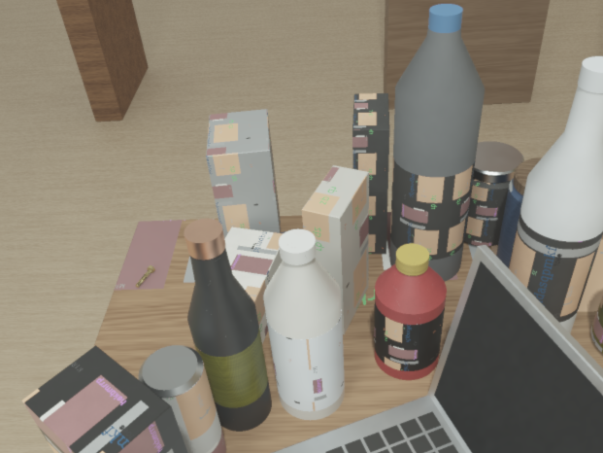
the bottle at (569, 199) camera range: 21.0 inches
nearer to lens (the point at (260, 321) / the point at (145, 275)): The point at (260, 321)
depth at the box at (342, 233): 23.5 inches
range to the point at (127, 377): 17.7 inches
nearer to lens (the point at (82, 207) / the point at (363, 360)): The point at (363, 360)
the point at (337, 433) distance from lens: 22.7 inches
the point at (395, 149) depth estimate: 25.9 inches
